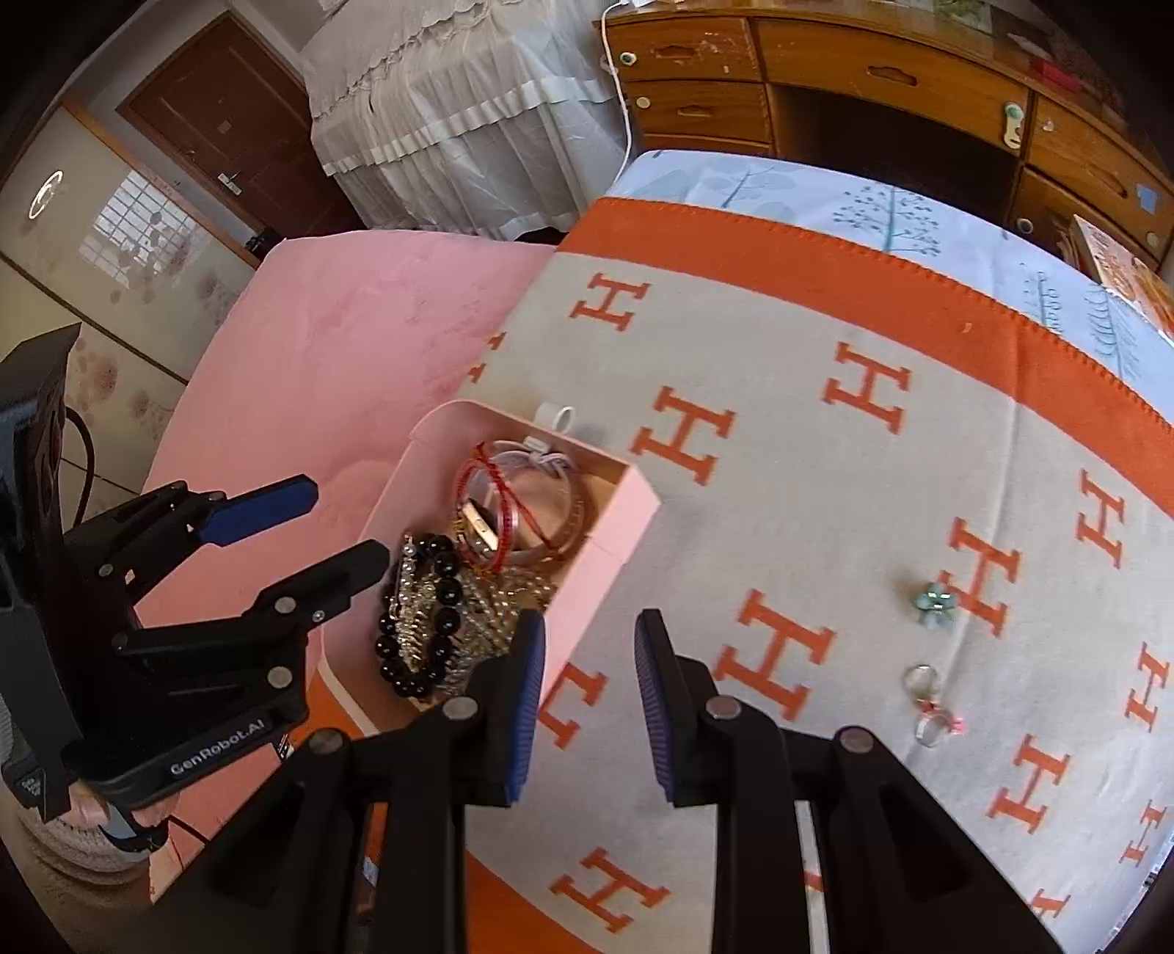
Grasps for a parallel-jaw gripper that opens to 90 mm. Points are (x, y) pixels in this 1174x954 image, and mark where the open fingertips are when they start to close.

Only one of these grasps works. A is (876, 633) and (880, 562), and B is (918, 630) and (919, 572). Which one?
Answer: B

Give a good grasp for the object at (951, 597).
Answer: [[932, 637], [937, 567]]

